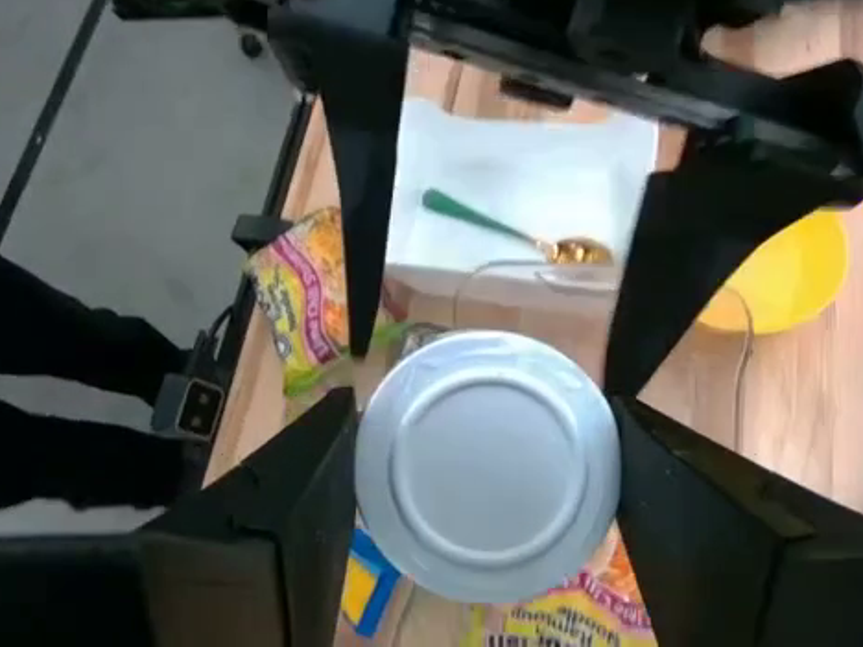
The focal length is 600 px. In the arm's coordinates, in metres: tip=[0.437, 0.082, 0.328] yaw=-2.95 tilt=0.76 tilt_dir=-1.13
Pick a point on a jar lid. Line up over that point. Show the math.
Jar lid: at (489, 470)
Where the gripper would land: (488, 418)
Gap right in the picture ~ 0.001 m
Gap up in the picture ~ -0.010 m
Picture right, in the arm's axes = (cos(yaw), sin(yaw)) = (cos(-2.95), sin(-2.95)) = (-0.982, -0.190)
Picture up, in the arm's axes = (-sin(yaw), cos(yaw)) = (0.190, -0.982)
Move = gap right * picture right + gap up * picture up = 0.001 * (-0.982, -0.190) + (-0.010) * (0.190, -0.982) = (-0.003, 0.010) m
New position = tip + move = (0.437, 0.082) + (-0.003, 0.010) = (0.434, 0.092) m
Length of the move = sqrt((-0.003)**2 + 0.010**2) = 0.010 m
Lined up before the move (within 0.02 m)? 0.010 < 0.02, so yes
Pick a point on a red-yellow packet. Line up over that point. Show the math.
Red-yellow packet: at (587, 612)
Where the gripper would land: (488, 418)
Gap right in the picture ~ 0.015 m
Gap up in the picture ~ -0.056 m
Picture right, in the arm's axes = (cos(yaw), sin(yaw)) = (cos(-2.95), sin(-2.95)) = (-0.982, -0.190)
Picture up, in the arm's axes = (-sin(yaw), cos(yaw)) = (0.190, -0.982)
Move = gap right * picture right + gap up * picture up = 0.015 * (-0.982, -0.190) + (-0.056) * (0.190, -0.982) = (-0.025, 0.052) m
New position = tip + move = (0.437, 0.082) + (-0.025, 0.052) = (0.412, 0.134) m
Length of the move = sqrt((-0.025)**2 + 0.052**2) = 0.058 m
Lined up before the move (within 0.02 m)? 0.058 >= 0.02, so no
